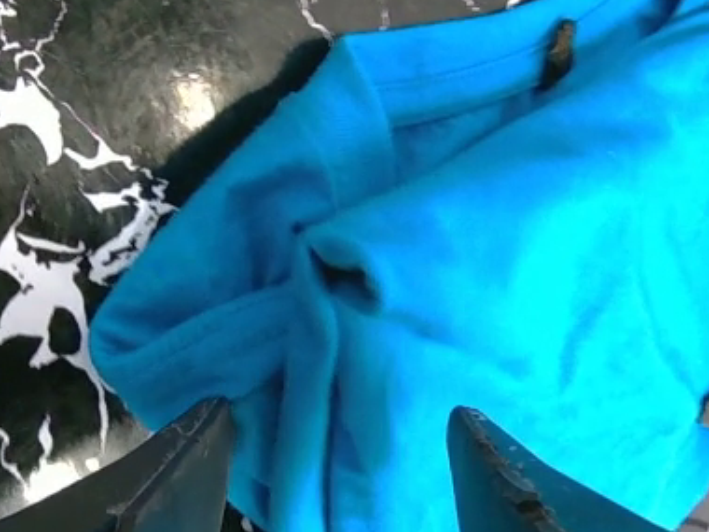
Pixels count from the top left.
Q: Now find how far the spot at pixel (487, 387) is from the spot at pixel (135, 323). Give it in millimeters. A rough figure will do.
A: Around 88 millimetres, point to point.
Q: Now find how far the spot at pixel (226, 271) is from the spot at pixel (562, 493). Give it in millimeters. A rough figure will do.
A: Around 80 millimetres, point to point.
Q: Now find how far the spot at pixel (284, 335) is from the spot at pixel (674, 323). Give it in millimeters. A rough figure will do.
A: Around 155 millimetres, point to point.
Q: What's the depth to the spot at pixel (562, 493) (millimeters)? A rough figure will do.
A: 95 millimetres.
